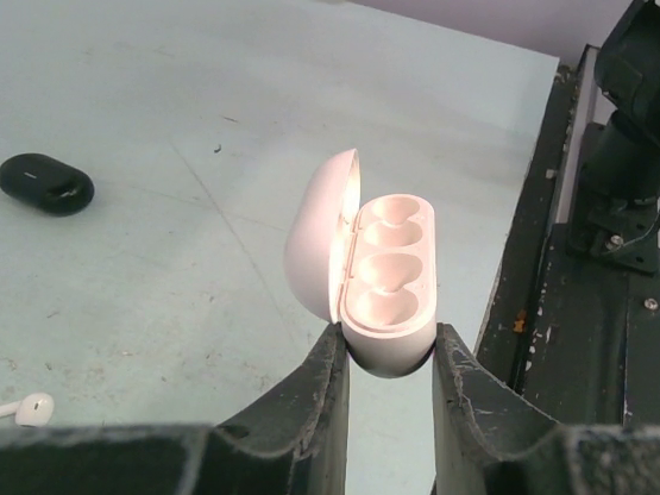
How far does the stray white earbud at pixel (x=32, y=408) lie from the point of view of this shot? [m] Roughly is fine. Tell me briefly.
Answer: I'd say 0.25 metres.
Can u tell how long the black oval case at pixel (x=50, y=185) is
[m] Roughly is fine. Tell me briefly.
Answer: 0.06 metres, roughly.
